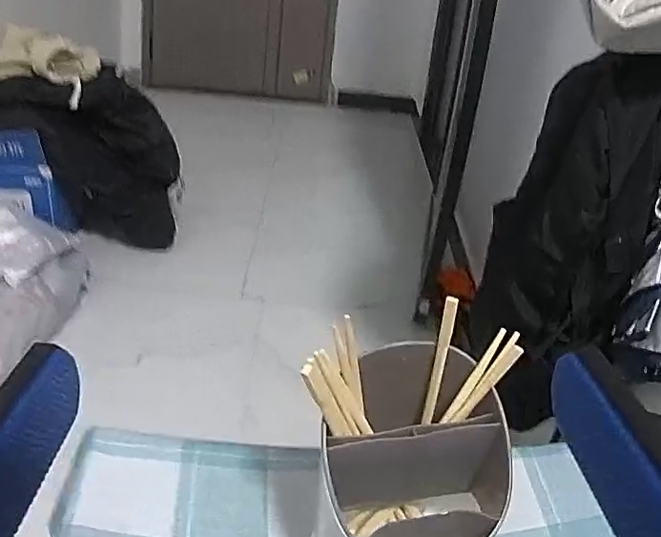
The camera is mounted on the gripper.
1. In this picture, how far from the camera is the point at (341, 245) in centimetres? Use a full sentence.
The depth at the point at (341, 245) is 156 cm.
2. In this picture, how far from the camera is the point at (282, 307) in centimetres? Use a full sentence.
The depth at the point at (282, 307) is 132 cm.
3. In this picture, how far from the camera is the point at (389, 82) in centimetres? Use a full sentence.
The depth at the point at (389, 82) is 248 cm.
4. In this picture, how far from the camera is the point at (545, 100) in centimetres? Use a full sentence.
The depth at the point at (545, 100) is 98 cm.
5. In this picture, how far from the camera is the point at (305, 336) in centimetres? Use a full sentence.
The depth at the point at (305, 336) is 125 cm.
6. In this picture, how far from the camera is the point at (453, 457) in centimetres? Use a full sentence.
The depth at the point at (453, 457) is 34 cm.
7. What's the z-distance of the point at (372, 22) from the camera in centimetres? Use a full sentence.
The depth of the point at (372, 22) is 233 cm.
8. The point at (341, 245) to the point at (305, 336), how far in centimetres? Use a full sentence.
From the point at (341, 245) to the point at (305, 336) it is 39 cm.
